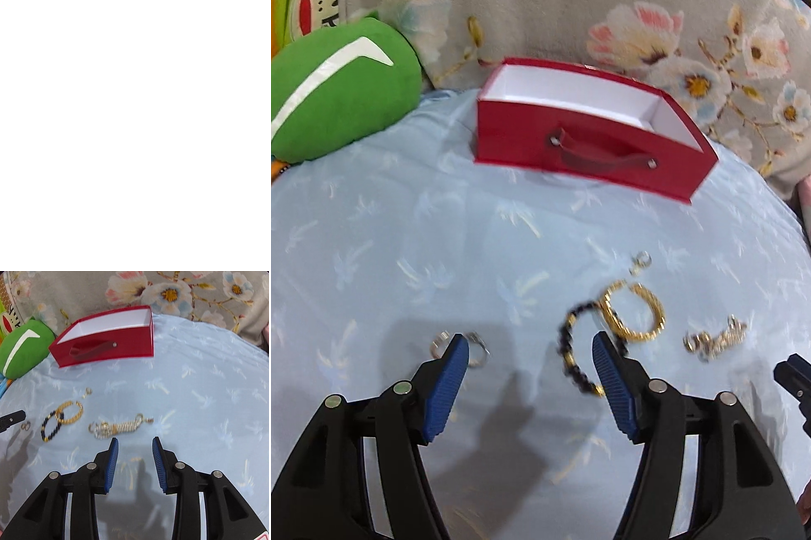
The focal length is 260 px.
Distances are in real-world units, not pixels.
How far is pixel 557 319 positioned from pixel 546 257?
61 millimetres

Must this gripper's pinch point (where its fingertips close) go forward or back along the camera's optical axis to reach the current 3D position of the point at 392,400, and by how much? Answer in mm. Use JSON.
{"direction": "back", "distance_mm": 67}

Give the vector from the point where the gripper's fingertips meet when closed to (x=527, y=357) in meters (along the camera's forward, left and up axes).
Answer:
(0.038, 0.002, -0.025)

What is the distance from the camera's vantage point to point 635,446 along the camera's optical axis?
0.451ft

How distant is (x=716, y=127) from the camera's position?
46.2 cm

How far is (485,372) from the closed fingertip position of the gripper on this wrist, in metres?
0.05

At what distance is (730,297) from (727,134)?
0.52 meters

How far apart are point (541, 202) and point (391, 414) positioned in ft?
0.81

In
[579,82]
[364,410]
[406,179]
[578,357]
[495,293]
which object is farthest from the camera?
[579,82]

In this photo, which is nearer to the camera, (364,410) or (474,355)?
(364,410)

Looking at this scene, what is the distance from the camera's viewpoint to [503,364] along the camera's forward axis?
162 millimetres

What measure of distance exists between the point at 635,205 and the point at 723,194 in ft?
0.88

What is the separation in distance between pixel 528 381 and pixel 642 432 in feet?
0.35

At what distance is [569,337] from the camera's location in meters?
0.18

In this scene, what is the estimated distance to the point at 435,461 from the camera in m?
0.11

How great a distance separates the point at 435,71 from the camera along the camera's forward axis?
14.82 inches

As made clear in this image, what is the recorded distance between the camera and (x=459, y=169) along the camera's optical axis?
0.29 metres

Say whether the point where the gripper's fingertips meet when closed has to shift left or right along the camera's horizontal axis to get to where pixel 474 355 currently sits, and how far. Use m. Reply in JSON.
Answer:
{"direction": "left", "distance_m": 0.038}

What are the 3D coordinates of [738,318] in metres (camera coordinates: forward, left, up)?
(0.224, -0.225, -0.055)

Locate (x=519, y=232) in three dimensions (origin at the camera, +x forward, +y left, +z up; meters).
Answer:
(0.238, 0.020, 0.035)

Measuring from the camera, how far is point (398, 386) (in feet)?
0.23

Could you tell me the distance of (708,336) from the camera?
20.2cm

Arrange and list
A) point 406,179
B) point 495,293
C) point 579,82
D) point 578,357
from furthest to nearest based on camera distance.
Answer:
1. point 579,82
2. point 406,179
3. point 495,293
4. point 578,357

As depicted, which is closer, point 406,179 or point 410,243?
point 410,243

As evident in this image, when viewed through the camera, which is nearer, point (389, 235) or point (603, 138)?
point (389, 235)

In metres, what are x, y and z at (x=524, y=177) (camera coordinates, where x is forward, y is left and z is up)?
(0.297, 0.019, 0.113)

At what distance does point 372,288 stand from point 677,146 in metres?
0.36
